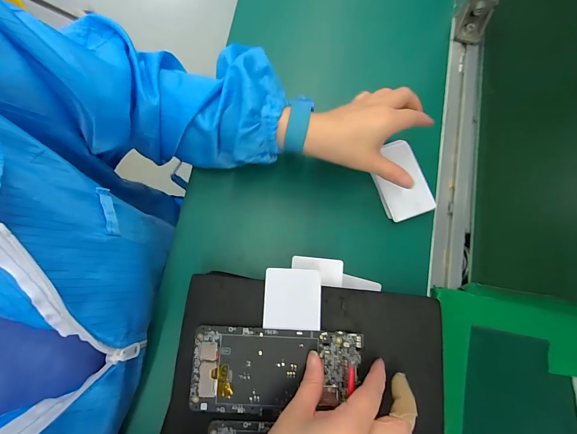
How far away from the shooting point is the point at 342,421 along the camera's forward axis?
0.725 feet

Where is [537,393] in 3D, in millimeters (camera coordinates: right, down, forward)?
(277, 196, 343)

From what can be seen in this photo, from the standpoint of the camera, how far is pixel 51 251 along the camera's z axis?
19.8 cm

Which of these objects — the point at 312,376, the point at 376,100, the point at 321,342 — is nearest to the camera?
the point at 312,376

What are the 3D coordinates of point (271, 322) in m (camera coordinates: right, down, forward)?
(-0.017, 0.100, 0.295)

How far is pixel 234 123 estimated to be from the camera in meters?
0.311

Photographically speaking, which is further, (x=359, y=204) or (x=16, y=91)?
(x=359, y=204)

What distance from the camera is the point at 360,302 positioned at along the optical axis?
1.004 feet

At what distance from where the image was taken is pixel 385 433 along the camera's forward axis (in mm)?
225

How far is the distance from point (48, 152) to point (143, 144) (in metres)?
0.115

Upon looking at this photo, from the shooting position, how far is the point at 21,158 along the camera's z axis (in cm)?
19.4

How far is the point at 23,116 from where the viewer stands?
213 mm

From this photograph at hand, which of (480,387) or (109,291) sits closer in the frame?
(109,291)

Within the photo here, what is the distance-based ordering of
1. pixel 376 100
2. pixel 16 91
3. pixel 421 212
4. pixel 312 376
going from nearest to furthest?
pixel 16 91
pixel 312 376
pixel 376 100
pixel 421 212

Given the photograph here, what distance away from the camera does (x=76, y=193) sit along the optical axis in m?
0.227

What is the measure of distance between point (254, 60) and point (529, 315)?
1.334ft

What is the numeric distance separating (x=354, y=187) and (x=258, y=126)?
14.4 cm

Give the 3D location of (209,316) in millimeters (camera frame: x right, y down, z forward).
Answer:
(-76, 96, 299)

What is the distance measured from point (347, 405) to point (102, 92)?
11.58 inches

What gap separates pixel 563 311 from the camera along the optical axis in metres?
0.355

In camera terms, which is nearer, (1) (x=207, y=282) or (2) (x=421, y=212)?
(1) (x=207, y=282)

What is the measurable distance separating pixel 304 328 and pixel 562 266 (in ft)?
2.197

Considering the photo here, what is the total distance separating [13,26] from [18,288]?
0.516ft
